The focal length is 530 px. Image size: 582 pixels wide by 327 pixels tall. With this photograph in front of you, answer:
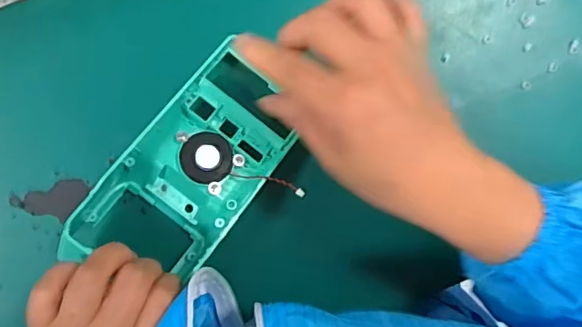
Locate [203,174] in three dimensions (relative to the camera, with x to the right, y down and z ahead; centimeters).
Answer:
(-5.7, 0.7, 34.5)

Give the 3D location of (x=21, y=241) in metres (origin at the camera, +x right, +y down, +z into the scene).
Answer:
(-0.187, 0.054, 0.364)

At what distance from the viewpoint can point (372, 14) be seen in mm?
281

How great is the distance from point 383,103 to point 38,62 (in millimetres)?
241

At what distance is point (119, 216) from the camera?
36.4 centimetres

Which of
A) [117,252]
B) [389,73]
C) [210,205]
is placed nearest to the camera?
[389,73]

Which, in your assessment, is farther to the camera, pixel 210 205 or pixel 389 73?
pixel 210 205

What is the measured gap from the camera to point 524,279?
11.43 inches

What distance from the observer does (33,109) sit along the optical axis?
36.1 cm

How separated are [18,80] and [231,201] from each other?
169 millimetres

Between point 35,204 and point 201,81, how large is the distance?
0.144 metres

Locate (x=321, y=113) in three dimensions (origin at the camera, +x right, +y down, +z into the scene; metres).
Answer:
(0.016, -0.027, 0.281)

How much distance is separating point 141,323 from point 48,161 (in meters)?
0.142

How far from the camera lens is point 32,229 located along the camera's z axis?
0.366 meters

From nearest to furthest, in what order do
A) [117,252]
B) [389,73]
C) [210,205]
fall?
[389,73] → [117,252] → [210,205]

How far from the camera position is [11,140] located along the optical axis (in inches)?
14.16

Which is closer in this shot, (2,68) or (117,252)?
(117,252)

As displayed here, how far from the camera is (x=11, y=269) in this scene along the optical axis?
1.198 ft

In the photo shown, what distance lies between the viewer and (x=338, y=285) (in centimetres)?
36.3

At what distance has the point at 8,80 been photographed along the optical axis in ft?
1.174

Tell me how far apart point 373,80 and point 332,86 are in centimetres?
2.1

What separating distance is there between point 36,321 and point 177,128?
141 mm

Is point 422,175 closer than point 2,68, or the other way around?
point 422,175
